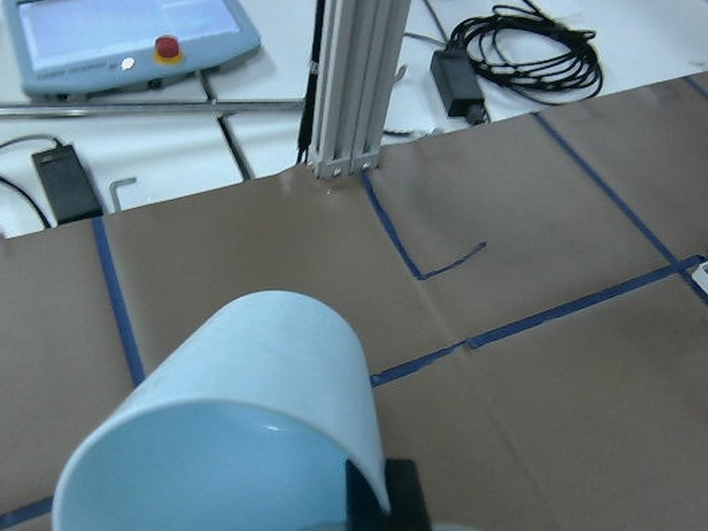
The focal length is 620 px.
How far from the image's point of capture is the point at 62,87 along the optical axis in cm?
72.4

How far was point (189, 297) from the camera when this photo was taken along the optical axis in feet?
1.675

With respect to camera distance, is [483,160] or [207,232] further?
[483,160]

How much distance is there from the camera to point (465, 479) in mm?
443

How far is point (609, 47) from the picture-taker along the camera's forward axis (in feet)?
3.187

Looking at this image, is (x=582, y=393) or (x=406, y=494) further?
(x=582, y=393)

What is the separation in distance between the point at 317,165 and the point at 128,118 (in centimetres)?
29.1

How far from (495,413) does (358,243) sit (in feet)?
0.630

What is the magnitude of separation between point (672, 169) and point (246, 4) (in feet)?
2.054

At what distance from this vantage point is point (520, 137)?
2.258ft

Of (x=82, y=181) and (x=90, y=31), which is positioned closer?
(x=82, y=181)

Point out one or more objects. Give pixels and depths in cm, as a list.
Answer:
- cup (229, 460): 20.5 cm

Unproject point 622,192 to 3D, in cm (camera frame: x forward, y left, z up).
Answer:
(65.4, -28.0, 7.6)

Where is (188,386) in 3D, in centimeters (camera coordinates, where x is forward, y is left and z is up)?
(14.5, 3.9, -2.9)

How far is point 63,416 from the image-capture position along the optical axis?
1.432 feet

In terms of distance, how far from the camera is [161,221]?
555 mm

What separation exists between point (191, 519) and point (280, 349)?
66mm

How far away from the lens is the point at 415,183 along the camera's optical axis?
2.047 feet
